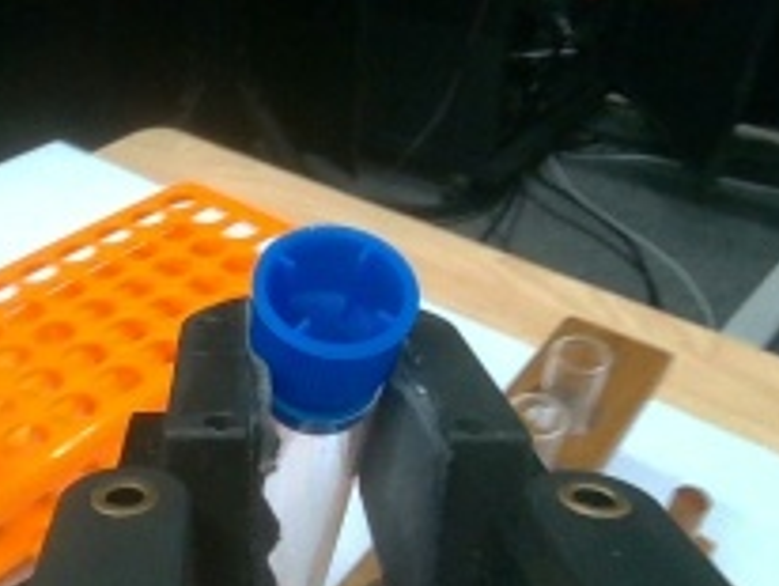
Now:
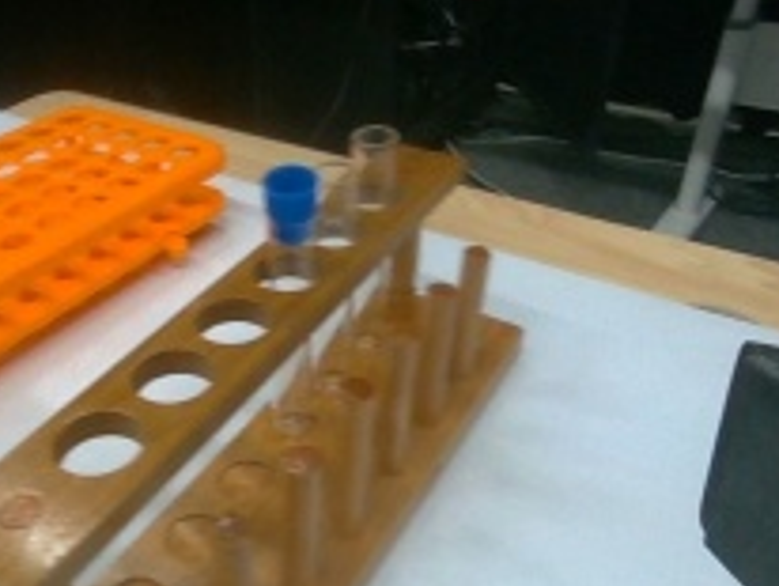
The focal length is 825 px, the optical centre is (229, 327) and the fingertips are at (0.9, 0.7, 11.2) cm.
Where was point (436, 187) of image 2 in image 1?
[644, 391]
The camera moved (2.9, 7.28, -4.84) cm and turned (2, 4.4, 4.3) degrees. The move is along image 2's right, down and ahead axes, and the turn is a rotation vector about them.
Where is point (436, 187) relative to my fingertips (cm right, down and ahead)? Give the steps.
In image 1: (644, 391)
Lens distortion: small
Without the rotation = (644, 391) rotated by (-2, -4.4, -4.3) degrees = (573, 389)
Parallax in y = 389 - 187 = 202 px
Pixels from centre = 389 - 327 = 62 px
Depth = (focal length * move down - pixels from centre * move ahead) / parallax = (825 * 7.28 - 62 * (-4.84)) / 202 = (6006 - (-300.08)) / 202 = 6306.08 / 202 = 31.2 cm
Right of the camera = (x - centre x) * depth / focal length = (436 - 229) * 31.2 / 825 = 7.8 cm
Down from the camera = (y - centre y) * depth / focal length = (187 - 327) * 31.2 / 825 = -5.3 cm
From the fingertips = (right, down, depth) - fingertips = (7.8, -5.3, 31.2) - (0.9, 0.7, 11.2) = (6.9, -6.0, 20.0) cm
Is that point where the fingertips would close? no
